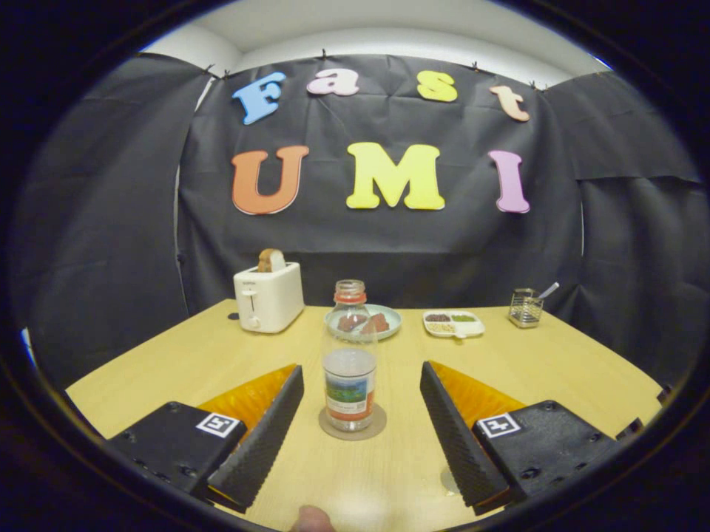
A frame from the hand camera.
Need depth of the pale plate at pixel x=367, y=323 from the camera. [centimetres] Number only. 21.4
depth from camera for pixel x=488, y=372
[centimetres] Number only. 32.1
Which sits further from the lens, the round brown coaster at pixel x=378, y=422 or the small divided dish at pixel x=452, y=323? small divided dish
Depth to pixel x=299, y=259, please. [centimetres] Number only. 76.3
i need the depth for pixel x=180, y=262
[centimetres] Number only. 77.7
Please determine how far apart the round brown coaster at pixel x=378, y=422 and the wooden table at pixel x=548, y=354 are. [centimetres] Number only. 37.9
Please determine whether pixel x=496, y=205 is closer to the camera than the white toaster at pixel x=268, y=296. No
